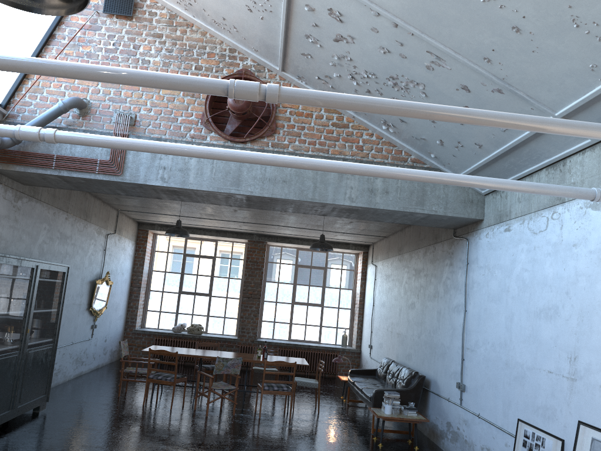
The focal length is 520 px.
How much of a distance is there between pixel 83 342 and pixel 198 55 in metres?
7.23

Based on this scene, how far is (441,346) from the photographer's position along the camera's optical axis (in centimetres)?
852

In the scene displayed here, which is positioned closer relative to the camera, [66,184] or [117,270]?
[66,184]

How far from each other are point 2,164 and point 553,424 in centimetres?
730

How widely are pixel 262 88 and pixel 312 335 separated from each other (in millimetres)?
13875

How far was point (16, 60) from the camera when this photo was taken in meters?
2.62

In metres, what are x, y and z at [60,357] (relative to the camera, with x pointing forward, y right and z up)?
(10.22, -4.71, -2.59)

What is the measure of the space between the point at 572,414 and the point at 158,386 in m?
7.08

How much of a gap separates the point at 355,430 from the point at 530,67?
21.3ft

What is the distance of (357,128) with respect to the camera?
24.6 ft

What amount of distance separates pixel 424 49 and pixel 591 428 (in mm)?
3783

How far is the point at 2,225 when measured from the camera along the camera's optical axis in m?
7.50

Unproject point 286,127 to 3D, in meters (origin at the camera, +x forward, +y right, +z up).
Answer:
(7.43, -0.20, 1.40)

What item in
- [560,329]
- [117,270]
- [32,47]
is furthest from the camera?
[117,270]

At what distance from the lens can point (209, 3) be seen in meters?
6.73

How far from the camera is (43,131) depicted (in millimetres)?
3868

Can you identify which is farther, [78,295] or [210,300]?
[210,300]

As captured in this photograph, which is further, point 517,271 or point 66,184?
point 66,184

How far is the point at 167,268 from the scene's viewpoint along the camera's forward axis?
1591 centimetres

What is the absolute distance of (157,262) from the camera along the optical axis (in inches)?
626

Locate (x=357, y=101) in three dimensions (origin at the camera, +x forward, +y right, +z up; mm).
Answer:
(2717, 299, 648)

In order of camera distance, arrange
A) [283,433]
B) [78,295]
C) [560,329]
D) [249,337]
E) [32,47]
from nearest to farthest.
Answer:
[560,329] < [32,47] < [283,433] < [78,295] < [249,337]

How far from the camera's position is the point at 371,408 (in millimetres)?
8401
